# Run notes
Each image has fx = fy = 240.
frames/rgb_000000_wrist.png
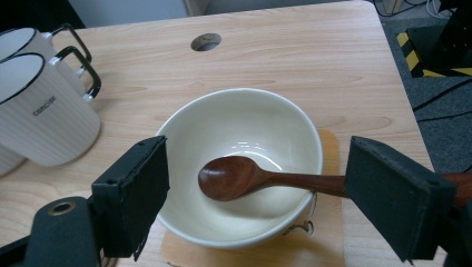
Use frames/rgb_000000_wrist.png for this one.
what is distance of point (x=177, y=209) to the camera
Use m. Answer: 0.172
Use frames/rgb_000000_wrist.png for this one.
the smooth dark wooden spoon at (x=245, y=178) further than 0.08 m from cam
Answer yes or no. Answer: Yes.
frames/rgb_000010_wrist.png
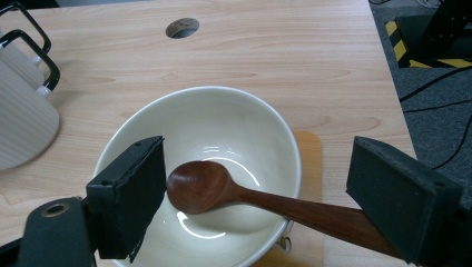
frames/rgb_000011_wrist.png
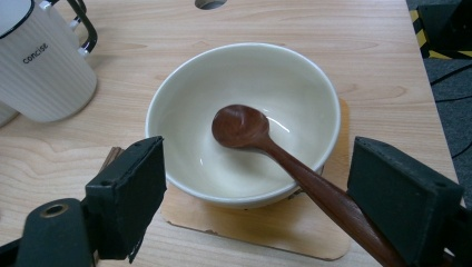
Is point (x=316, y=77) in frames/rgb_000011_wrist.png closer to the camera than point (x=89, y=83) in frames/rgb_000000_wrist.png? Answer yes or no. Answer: Yes.
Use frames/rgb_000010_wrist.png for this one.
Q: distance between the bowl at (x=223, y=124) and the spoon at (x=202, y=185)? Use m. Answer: 0.052
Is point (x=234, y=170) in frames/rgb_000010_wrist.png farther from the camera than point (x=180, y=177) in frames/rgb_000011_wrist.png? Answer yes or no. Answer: Yes.
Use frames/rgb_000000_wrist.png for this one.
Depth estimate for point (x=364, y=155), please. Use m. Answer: 0.083
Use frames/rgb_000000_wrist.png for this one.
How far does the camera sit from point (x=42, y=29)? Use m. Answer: 1.343
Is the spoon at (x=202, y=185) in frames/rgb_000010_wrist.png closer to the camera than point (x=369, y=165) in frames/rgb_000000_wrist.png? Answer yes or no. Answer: No.
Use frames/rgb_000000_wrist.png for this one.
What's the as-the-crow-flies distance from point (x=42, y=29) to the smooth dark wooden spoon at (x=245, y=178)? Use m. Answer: 1.706
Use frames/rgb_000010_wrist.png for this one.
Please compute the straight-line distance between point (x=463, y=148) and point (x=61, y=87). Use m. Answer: 1.101
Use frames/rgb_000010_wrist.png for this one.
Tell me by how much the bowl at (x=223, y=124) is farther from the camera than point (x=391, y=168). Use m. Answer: 0.111
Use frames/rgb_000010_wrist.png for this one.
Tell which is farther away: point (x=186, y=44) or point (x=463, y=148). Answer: point (x=463, y=148)
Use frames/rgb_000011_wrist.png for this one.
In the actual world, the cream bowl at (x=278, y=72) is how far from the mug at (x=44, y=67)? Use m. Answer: 0.208
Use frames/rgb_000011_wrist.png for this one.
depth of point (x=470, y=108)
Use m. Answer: 0.854
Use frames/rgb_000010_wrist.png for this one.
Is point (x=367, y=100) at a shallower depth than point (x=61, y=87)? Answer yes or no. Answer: Yes.
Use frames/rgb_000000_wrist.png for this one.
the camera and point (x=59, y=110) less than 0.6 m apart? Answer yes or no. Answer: Yes.
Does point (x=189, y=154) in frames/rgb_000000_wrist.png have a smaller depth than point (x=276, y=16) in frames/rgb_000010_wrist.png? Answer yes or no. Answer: Yes.
